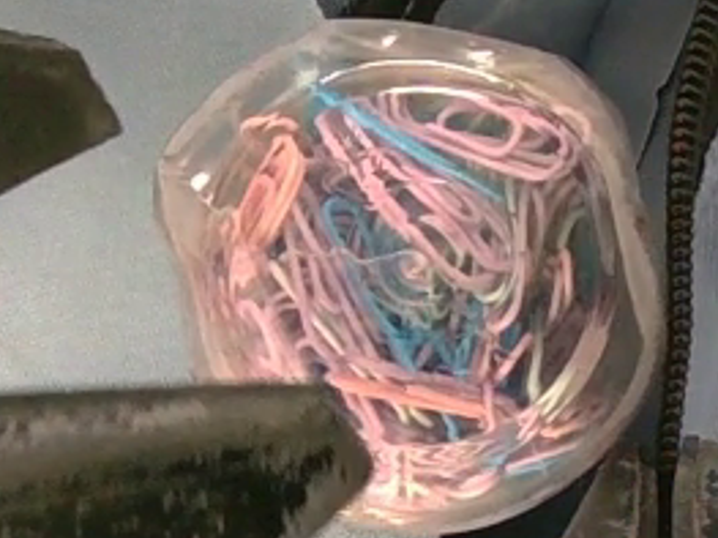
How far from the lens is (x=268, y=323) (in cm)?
14.9

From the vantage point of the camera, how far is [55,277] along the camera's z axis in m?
0.247

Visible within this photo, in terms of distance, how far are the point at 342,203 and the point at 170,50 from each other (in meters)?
0.104

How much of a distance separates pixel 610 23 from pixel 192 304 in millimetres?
88

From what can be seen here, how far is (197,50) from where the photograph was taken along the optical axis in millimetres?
238

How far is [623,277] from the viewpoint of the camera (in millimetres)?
144

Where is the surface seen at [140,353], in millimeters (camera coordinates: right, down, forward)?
(-39, 16, 239)

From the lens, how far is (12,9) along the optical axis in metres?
0.252

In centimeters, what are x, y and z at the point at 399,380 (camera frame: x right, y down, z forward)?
(0.5, 1.3, 14.5)

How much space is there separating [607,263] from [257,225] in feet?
0.138

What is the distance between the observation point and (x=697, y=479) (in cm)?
12.2

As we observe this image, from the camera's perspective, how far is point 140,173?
0.239 metres

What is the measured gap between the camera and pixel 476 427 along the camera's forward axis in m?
0.144

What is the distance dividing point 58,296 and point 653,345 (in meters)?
0.137

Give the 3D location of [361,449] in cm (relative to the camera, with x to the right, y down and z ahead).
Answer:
(0.1, 1.7, 11.2)

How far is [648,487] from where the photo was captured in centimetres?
12.3

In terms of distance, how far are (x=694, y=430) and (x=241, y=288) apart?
0.068 metres
